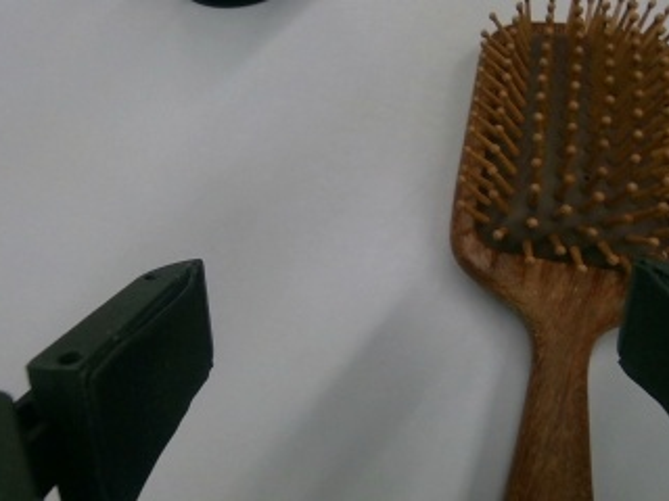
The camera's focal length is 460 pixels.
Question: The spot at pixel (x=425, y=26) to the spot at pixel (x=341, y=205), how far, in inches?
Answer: 4.2in

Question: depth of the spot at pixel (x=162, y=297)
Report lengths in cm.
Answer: 8.0cm

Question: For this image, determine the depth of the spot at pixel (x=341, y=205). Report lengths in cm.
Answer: 18.4cm

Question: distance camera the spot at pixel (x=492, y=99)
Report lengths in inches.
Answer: 6.7in

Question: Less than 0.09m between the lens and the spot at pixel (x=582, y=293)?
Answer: no

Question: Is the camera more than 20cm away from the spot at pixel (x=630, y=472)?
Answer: no

